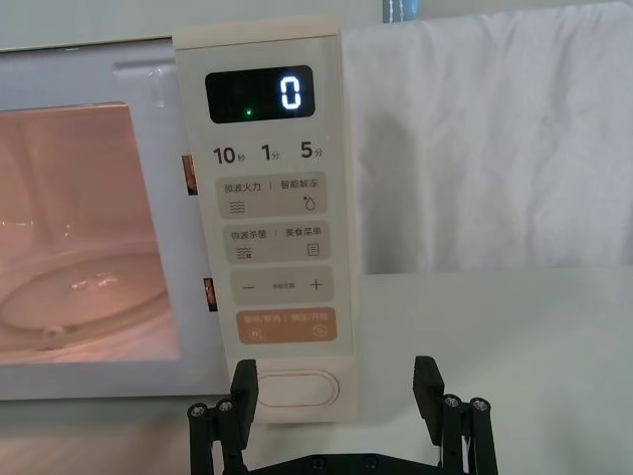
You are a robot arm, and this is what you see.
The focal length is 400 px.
range to the spot at pixel [435, 113] = 0.513 m
distance from camera to the button at pixel [295, 388] = 0.250 m
the spot at pixel [492, 278] vs the spot at pixel [367, 172] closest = the spot at pixel [492, 278]
